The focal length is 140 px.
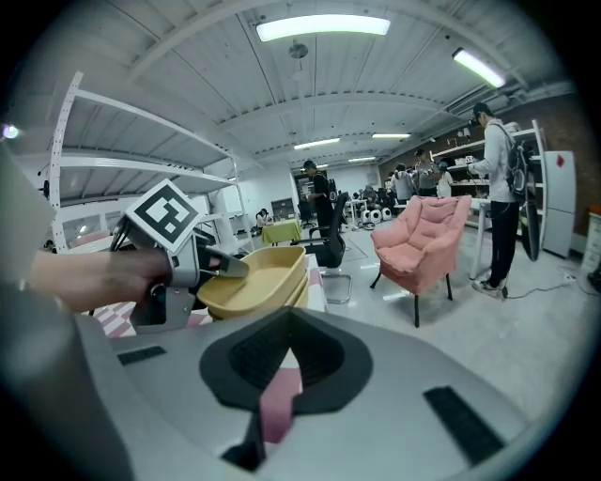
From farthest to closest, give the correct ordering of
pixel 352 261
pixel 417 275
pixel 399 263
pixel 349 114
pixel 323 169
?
pixel 323 169
pixel 349 114
pixel 352 261
pixel 399 263
pixel 417 275

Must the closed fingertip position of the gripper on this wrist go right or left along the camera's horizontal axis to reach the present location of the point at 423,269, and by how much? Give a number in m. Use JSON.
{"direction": "right", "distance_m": 0.838}

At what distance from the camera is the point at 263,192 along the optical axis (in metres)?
5.260

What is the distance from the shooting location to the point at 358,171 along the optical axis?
4.950m

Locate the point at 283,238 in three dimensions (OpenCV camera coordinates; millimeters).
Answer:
(-180, -32, 2710)

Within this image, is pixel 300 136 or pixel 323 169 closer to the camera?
pixel 300 136

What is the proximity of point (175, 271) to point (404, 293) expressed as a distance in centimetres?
168.4

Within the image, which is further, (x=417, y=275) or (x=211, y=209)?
(x=211, y=209)

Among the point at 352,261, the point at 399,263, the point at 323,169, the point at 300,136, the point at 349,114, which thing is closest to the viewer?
the point at 399,263

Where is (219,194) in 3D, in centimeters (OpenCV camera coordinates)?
(-118.9, -73.1, 210.6)

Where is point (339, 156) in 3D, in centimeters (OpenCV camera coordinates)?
(182.6, -324.1, 489.5)

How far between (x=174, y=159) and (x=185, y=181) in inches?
23.31

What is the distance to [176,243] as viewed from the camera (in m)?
0.117

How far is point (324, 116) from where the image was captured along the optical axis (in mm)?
2626

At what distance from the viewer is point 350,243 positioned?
2.807 metres

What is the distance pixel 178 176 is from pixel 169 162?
2.473ft

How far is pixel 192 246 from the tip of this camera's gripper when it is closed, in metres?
0.114

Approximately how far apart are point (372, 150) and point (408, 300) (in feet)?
19.416

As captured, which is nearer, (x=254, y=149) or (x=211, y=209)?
(x=211, y=209)

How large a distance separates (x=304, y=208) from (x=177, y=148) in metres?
4.812

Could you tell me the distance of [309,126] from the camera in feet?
10.012

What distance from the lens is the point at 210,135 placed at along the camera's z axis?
6.980 feet

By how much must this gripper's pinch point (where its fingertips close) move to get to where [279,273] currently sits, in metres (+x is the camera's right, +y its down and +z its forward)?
(-0.018, 0.012, 0.159)

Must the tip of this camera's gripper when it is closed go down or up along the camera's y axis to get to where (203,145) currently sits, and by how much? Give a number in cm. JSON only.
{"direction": "up", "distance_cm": 111.3}

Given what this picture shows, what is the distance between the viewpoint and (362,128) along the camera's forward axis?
10.781 ft

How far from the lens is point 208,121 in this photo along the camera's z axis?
1915 mm

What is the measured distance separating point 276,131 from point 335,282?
368.3cm
